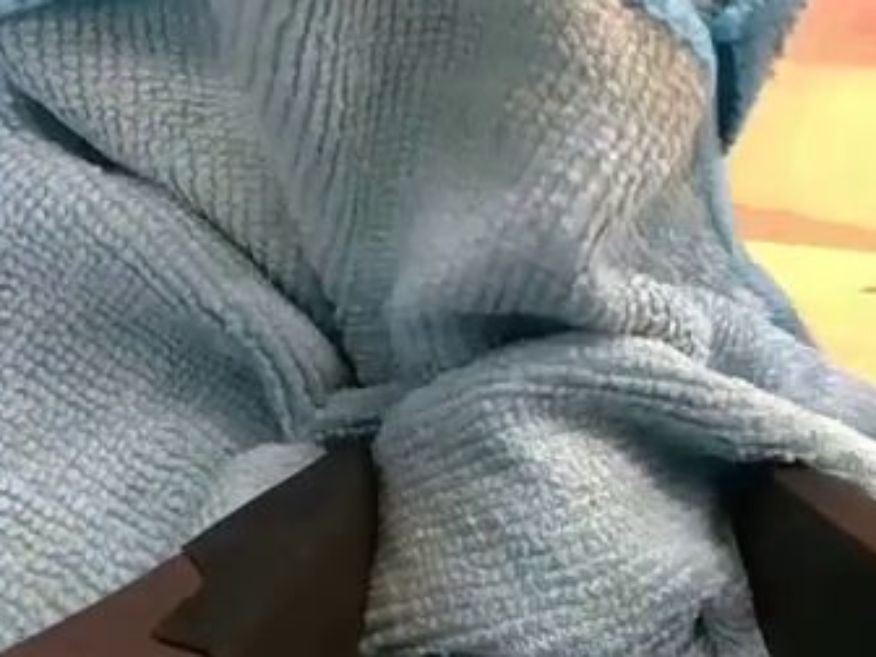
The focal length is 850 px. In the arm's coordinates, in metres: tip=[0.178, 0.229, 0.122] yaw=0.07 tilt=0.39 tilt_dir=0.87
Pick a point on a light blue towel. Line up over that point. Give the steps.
Light blue towel: at (288, 202)
Where the gripper would land: (565, 490)
Gap right in the image ≈ -0.033 m
Gap up in the image ≈ 0.038 m
Image right, in the arm's axes = (cos(yaw), sin(yaw)) = (cos(0.07), sin(0.07)) = (0.998, 0.070)
Image up, in the arm's axes = (-sin(yaw), cos(yaw)) = (-0.070, 0.998)
Move = gap right × image right + gap up × image up = -0.033 × (0.998, 0.070) + 0.038 × (-0.070, 0.998) = (-0.036, 0.036) m
Goal = tip + move = (0.178, 0.229) + (-0.036, 0.036) = (0.142, 0.265) m
Distance to move = √((-0.036)² + 0.036²) = 0.051 m
Already lined up (within 0.02 m)? 0.051 ≥ 0.02, so no
